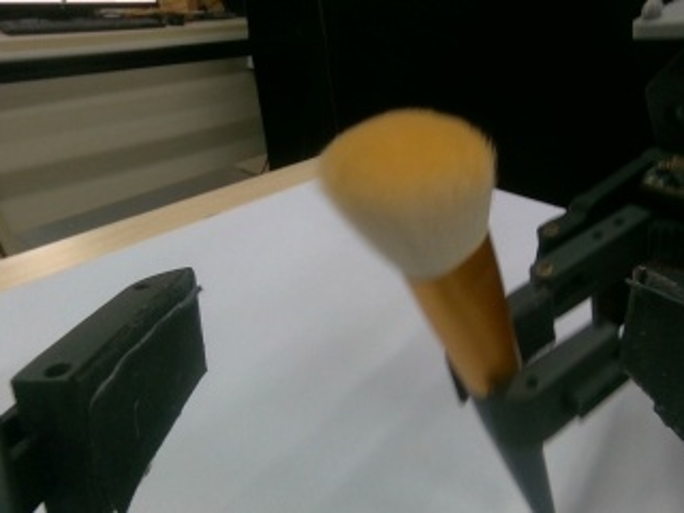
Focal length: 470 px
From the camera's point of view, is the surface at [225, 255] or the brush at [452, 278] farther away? The surface at [225, 255].
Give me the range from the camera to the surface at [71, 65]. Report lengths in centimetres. Around 99.2 centimetres.
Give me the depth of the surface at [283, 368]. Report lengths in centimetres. Around 29.7 centimetres.
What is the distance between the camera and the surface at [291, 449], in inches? Around 9.7 inches.
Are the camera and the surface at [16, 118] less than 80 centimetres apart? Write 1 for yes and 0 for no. 0
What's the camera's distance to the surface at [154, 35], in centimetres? Around 137.9 centimetres.
